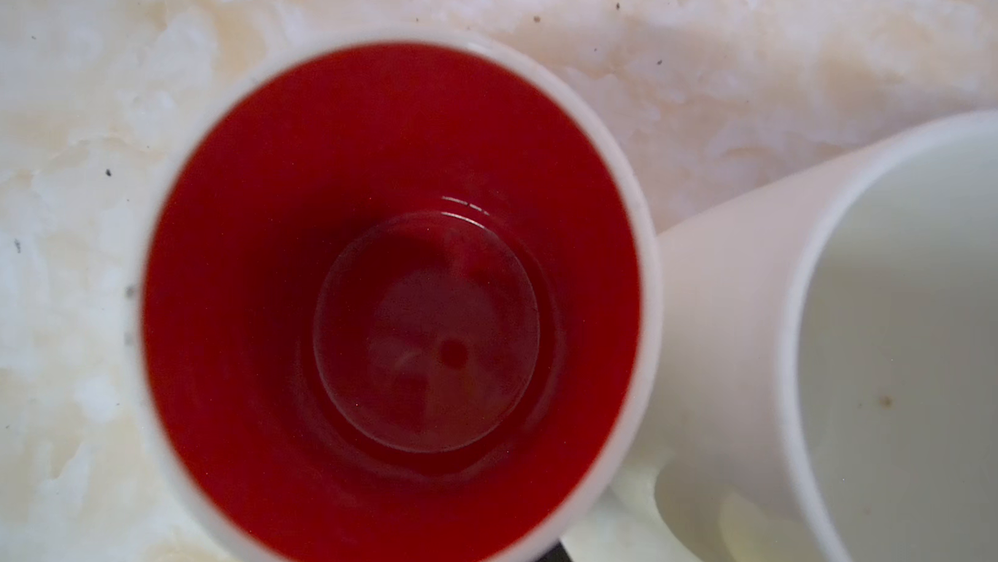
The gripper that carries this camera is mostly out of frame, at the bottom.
### what's the forward distance to the red mug at column 394, row 310 from the fingertips along the gripper's axis
A rough figure will do.
Approximately 5 centimetres

### Can you confirm the red mug at column 394, row 310 lies to the right of the end effector? (Y/N)
N

### In the picture from the camera on the wrist, what's the up/down difference between the red mug at column 394, row 310 and the gripper's direction line? A rough figure will do.
Up 3 centimetres

